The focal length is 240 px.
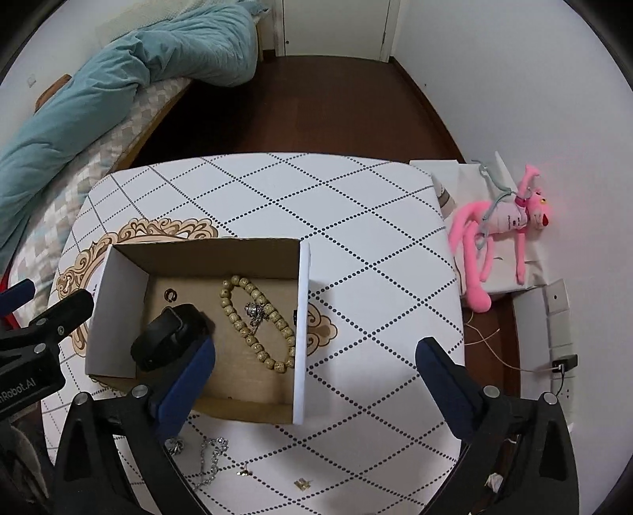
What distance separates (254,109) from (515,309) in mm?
1443

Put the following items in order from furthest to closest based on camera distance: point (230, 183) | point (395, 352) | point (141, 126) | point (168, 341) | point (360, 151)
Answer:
point (360, 151), point (141, 126), point (230, 183), point (395, 352), point (168, 341)

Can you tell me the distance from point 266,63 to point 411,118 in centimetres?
121.2

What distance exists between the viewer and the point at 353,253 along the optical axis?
24.2cm

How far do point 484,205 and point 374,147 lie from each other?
23.06 inches

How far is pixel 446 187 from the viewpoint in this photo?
23.59 inches

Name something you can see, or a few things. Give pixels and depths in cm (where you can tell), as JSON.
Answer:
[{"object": "pink plush toy", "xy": [503, 221], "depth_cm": 49.7}, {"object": "thinner silver chain", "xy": [209, 459]}, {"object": "gold ring", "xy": [170, 295]}, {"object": "open cardboard box", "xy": [304, 329], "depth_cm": 14.3}, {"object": "black watch-like band", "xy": [170, 337]}]

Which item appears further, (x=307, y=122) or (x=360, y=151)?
(x=307, y=122)

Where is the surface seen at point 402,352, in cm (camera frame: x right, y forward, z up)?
(8.0, 20.5, -7.6)

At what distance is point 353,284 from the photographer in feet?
0.754

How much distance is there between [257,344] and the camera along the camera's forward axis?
201 mm

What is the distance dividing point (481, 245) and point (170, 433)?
69.2 centimetres

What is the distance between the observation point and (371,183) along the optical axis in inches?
10.99

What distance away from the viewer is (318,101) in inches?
42.92

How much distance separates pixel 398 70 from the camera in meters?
1.340

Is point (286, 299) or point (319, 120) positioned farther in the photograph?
point (319, 120)

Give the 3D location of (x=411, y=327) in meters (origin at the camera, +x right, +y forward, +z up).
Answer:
(0.092, 0.214, -0.054)

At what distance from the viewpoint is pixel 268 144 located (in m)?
0.936
